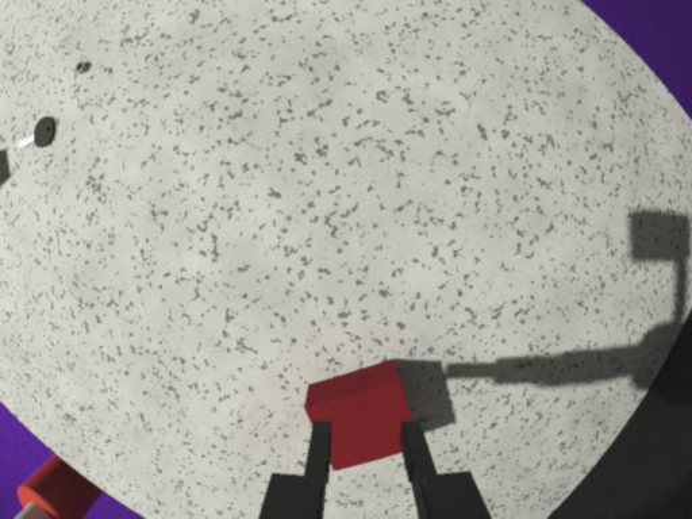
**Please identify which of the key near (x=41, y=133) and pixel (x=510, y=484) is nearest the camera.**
key near (x=41, y=133)

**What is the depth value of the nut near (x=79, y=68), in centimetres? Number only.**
20.6

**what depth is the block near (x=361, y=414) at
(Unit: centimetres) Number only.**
21.1

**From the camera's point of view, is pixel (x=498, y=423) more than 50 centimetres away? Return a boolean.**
false

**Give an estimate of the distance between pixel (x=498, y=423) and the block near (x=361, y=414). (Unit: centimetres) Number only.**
12.6

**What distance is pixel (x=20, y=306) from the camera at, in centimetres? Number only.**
23.3

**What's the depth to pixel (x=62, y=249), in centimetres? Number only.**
22.7

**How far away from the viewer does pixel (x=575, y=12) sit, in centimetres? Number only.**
20.8

